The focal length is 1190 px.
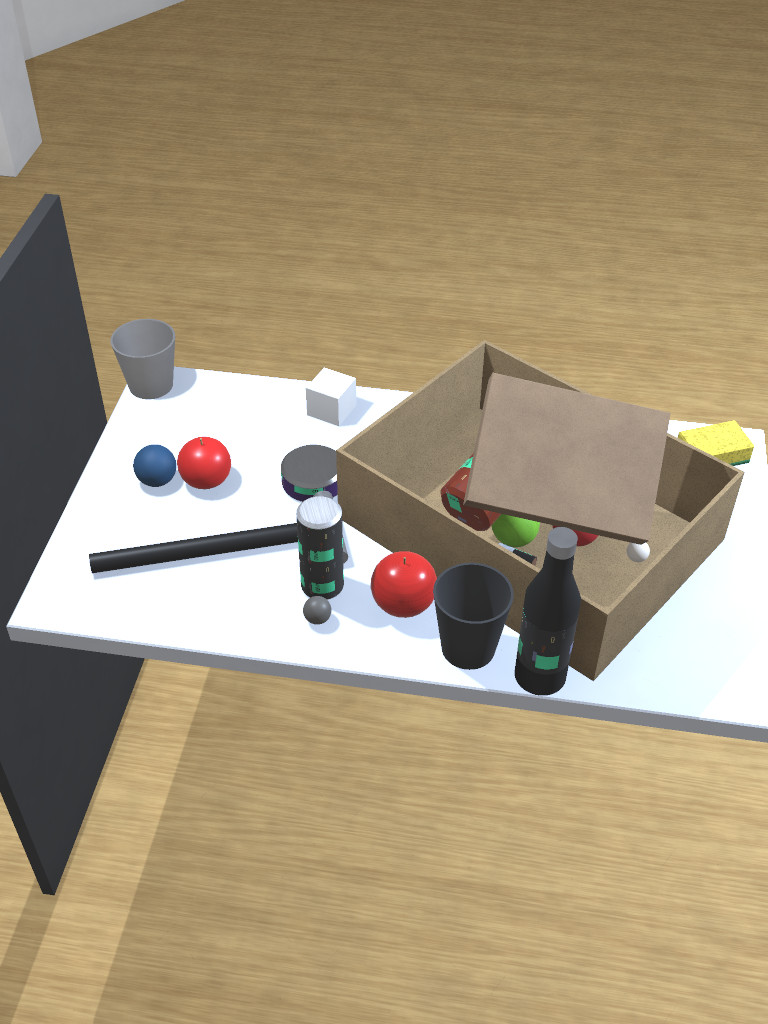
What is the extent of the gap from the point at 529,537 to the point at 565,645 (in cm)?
20.9

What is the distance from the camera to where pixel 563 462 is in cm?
139.3

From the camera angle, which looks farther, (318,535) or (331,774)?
(331,774)

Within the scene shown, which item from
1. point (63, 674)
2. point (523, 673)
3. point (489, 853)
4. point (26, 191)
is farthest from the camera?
point (26, 191)

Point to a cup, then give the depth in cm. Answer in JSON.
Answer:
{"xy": [149, 369], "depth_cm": 167.0}

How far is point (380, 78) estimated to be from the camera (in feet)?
13.009

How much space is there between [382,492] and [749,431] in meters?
0.574

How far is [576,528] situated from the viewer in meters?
1.400

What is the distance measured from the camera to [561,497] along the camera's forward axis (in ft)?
4.545

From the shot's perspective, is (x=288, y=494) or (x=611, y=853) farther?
(x=611, y=853)

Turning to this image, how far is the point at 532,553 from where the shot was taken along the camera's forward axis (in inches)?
59.28

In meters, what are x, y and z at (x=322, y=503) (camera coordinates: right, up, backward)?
(-0.072, 0.010, -1.381)

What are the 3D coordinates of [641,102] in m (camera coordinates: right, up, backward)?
(0.837, 1.332, -3.855)

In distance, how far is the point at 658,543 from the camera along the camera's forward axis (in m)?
1.519

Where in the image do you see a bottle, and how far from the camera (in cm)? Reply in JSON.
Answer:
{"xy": [549, 618], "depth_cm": 125.8}

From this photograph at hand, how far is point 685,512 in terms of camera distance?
1541mm

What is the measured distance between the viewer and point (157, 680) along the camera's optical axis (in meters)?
2.213

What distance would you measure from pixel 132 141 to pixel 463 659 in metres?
2.778

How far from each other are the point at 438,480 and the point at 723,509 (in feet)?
1.230
